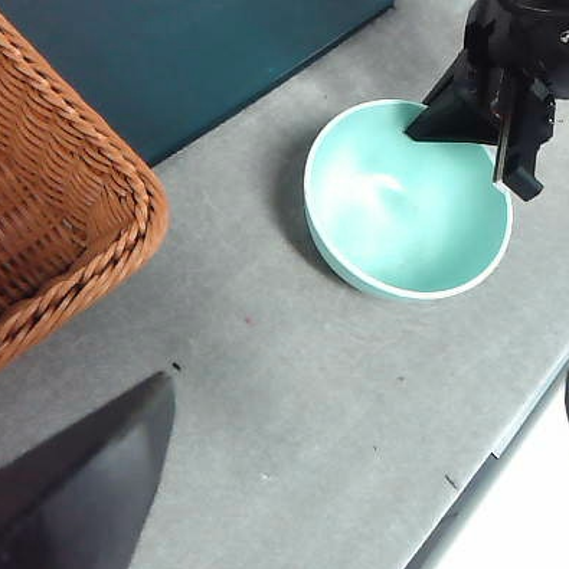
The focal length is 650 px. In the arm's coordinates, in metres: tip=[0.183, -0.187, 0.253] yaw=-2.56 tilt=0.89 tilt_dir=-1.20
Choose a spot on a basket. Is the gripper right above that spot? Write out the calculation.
Basket: pixel (62, 206)
Spot straight below the gripper: (260, 514)
Offset right in the picture ~ -0.115 m
Offset up in the picture ~ 0.143 m
Picture right, in the arm's axes = (cos(yaw), sin(yaw)) = (cos(-2.56), sin(-2.56)) = (-0.836, -0.549)
Picture up, in the arm's axes = (-sin(yaw), cos(yaw)) = (0.549, -0.836)
Move = offset right * picture right + offset up * picture up = -0.115 * (-0.836, -0.549) + 0.143 * (0.549, -0.836) = (0.175, -0.056) m
New position = tip + move = (0.183, -0.187) + (0.175, -0.056) = (0.358, -0.243) m
Distance to move = sqrt(0.175**2 + (-0.056)**2) = 0.184 m
Lined up (within 0.02 m)? 0.184 >= 0.02, so no
